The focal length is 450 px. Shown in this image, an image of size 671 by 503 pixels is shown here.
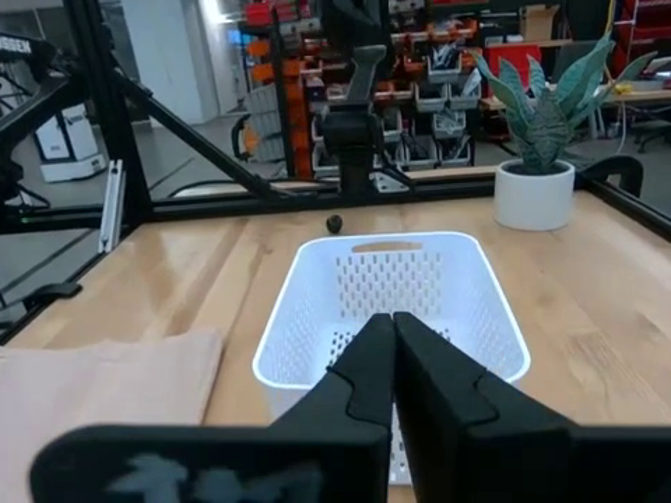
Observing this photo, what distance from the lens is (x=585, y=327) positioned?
15.78 inches

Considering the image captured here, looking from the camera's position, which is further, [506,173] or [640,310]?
[506,173]

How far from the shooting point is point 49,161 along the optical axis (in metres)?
4.981

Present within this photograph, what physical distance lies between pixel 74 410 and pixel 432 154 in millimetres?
2472

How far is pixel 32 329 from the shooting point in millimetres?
488

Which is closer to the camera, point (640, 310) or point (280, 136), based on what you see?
point (640, 310)

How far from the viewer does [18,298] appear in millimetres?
2640

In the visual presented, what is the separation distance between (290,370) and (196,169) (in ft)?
14.896

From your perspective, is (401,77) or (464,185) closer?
(464,185)

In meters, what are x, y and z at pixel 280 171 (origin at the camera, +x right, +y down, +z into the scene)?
(-0.397, -0.581, 3.286)

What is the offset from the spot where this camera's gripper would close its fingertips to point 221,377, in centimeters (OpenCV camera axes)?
(-11.1, 8.9, 27.8)

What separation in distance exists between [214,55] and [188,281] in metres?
5.343

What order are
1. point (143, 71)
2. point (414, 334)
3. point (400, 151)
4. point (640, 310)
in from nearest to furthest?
1. point (414, 334)
2. point (640, 310)
3. point (400, 151)
4. point (143, 71)

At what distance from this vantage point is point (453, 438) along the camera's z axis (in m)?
0.060

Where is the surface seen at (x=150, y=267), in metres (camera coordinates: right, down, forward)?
(-0.249, 0.022, 0.612)

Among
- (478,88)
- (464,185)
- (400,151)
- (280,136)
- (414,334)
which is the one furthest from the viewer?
(280,136)

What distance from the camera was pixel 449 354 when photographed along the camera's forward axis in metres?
0.079

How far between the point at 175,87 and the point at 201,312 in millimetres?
5430

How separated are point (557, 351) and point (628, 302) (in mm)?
118

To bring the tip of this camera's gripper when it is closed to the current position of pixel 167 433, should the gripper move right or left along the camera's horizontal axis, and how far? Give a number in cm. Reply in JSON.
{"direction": "left", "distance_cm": 2.6}

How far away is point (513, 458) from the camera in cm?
4.3

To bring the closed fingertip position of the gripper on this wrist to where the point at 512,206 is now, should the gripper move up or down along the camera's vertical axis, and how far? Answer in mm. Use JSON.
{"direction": "up", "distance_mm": 82}

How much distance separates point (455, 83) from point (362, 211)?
1917mm

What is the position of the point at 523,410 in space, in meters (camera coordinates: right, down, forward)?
(0.025, 0.021, 0.060)

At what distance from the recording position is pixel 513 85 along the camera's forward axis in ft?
1.949

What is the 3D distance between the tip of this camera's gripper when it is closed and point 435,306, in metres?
0.323

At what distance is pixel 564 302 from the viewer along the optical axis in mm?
442
